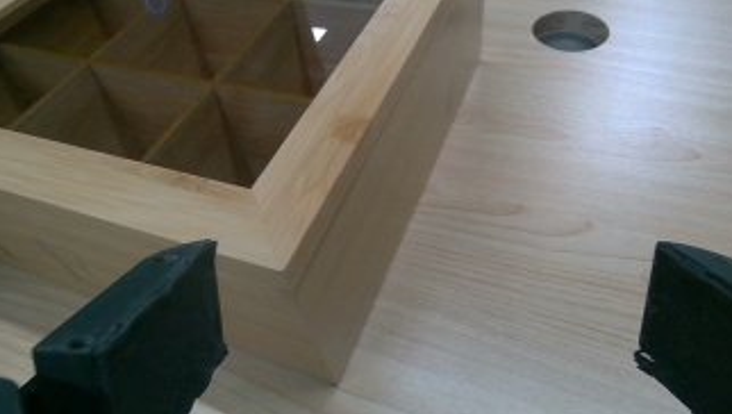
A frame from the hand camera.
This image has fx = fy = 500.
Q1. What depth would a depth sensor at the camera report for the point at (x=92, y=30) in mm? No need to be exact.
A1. The point at (x=92, y=30) lies at roughly 304 mm from the camera.

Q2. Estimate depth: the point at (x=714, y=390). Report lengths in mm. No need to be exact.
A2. The camera's distance to the point at (x=714, y=390) comes out to 72 mm.

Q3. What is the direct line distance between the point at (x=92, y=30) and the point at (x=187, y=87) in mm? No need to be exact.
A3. Measured in 3D, the distance from the point at (x=92, y=30) to the point at (x=187, y=87) is 131 mm.

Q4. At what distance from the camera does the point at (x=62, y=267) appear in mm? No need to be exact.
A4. The camera's distance to the point at (x=62, y=267) comes out to 220 mm.

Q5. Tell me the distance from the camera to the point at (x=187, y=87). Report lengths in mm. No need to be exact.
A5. Seen from the camera, the point at (x=187, y=87) lies at a depth of 220 mm.

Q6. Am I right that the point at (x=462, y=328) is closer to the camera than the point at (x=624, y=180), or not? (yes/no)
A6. yes

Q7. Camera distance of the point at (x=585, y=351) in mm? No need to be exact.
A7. In camera coordinates, the point at (x=585, y=351) has a depth of 193 mm.

